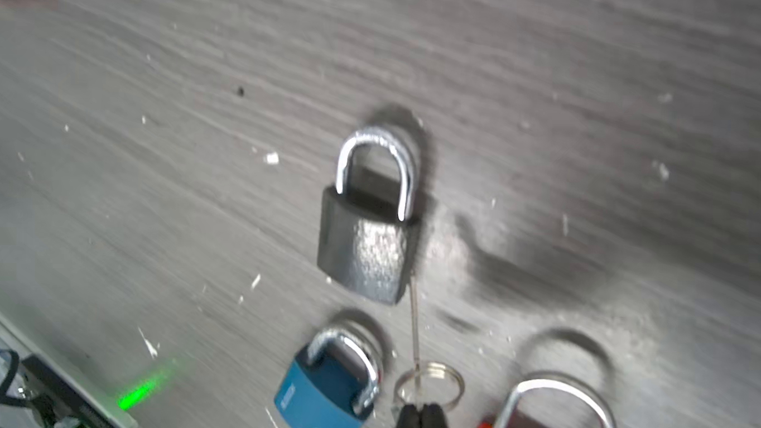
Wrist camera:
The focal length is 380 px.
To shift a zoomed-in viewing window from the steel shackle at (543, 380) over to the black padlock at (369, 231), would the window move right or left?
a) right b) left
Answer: b
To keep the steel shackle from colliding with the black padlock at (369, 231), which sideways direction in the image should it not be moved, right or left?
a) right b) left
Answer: b
